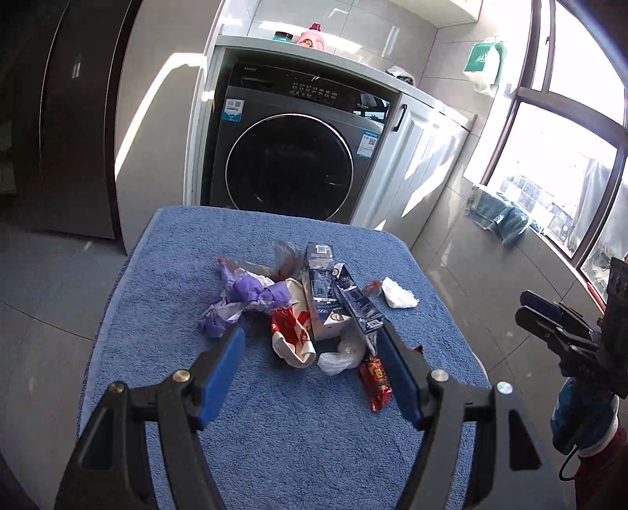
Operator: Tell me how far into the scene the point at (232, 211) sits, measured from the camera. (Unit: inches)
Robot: roughly 19.4 in
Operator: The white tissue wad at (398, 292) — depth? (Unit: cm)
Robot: roughly 41.5 cm
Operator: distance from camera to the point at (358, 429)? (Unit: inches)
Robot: roughly 8.7 in
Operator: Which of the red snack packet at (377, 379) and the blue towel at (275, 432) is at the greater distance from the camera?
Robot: the red snack packet
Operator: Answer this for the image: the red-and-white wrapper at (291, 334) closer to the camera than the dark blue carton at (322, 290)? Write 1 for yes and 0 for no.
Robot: 1
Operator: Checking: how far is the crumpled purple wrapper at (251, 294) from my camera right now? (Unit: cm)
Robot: roughly 25.6 cm
